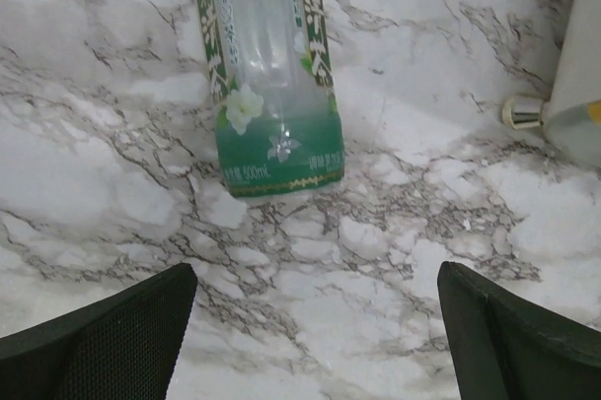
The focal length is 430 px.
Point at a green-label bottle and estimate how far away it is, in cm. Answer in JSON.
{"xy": [274, 84], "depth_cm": 19.2}
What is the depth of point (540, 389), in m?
0.080
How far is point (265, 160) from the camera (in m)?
0.195
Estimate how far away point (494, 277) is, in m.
0.331
